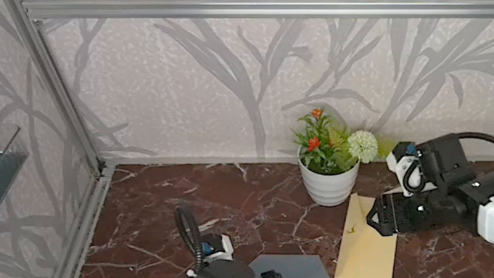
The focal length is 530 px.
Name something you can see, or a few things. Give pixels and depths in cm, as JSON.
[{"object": "white ribbed flower pot", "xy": [336, 189], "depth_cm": 109.6}]
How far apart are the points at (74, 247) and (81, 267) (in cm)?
9.1
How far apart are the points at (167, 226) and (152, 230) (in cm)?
3.2
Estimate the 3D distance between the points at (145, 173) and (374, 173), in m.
0.522
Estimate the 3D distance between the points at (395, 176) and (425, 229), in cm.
9.9
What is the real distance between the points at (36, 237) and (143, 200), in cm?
22.0
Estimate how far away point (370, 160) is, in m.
1.060
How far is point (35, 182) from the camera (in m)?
1.042
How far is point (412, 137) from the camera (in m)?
1.228
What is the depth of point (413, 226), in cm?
84.4
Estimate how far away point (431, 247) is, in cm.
108.2
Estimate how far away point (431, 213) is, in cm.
79.2
